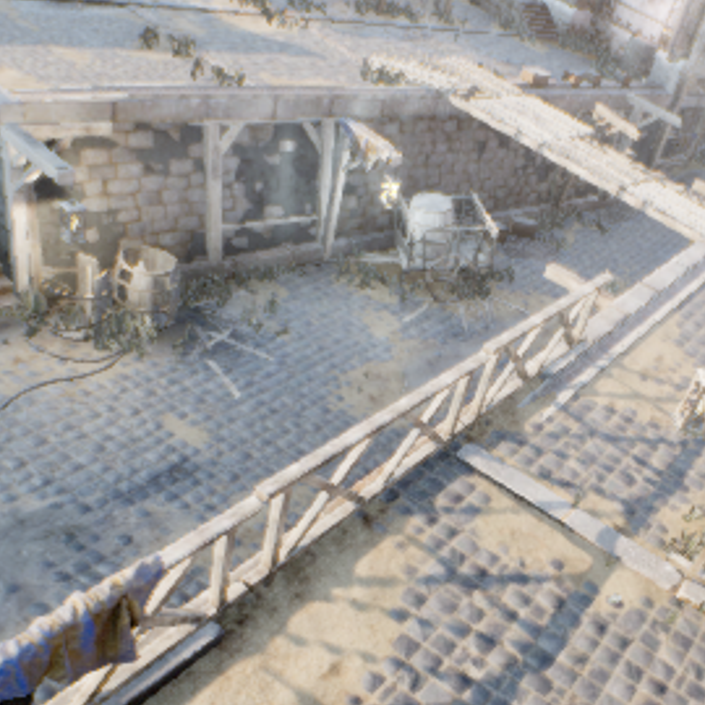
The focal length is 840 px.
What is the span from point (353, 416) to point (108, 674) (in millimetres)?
9632

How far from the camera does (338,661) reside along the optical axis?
21.5 feet

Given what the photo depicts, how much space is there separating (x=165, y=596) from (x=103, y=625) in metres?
0.62

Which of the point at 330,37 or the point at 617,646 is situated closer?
the point at 617,646

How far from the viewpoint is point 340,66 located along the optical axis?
20.3 meters

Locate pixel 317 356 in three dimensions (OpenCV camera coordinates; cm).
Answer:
(-55, 20, 1653)

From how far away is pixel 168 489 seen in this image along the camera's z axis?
1268 cm

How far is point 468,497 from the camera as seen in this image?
28.4ft

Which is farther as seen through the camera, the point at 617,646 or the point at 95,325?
the point at 95,325

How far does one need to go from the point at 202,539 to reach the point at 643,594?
456 cm

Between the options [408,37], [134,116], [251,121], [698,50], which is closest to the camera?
[134,116]

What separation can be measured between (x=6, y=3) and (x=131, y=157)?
13.1 ft

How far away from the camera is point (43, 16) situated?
58.6 feet

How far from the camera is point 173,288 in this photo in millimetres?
15849

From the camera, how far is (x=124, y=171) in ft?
52.9

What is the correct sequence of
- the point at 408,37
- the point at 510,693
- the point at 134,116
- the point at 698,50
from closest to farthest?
the point at 510,693 < the point at 134,116 < the point at 408,37 < the point at 698,50

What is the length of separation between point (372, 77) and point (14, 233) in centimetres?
874

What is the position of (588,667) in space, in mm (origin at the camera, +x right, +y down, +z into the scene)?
(2111, 2816, 6913)

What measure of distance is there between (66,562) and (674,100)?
24.3m

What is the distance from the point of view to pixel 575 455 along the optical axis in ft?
31.9

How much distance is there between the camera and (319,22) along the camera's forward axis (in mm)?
22869

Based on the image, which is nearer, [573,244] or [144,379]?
[144,379]

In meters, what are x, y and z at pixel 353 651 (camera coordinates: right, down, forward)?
(0.01, 2.47, 6.66)
